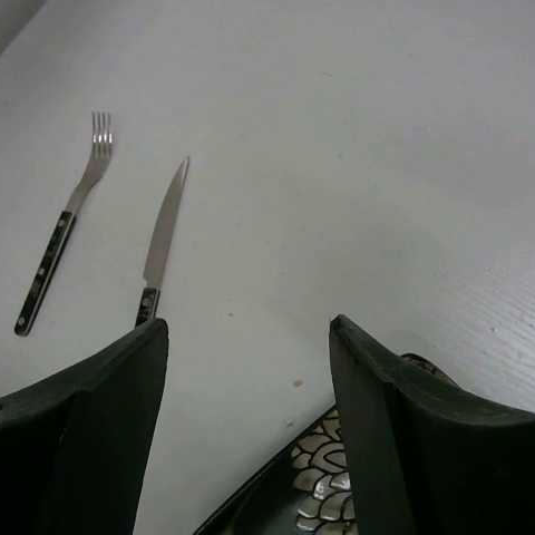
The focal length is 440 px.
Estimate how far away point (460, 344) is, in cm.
26.8
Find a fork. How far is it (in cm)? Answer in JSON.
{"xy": [100, 153], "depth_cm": 41.9}
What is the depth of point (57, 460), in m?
0.071
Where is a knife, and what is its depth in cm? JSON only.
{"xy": [161, 244], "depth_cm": 36.3}
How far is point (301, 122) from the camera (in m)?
0.357
